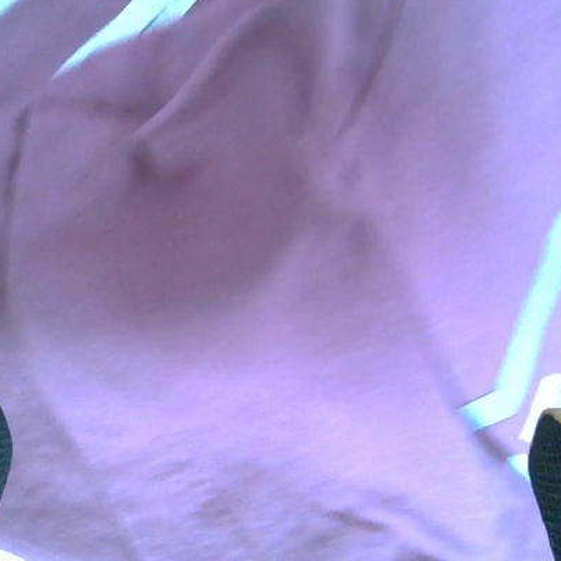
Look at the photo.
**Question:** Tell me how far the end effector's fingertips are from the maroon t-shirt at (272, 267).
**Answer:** 0.057 meters.

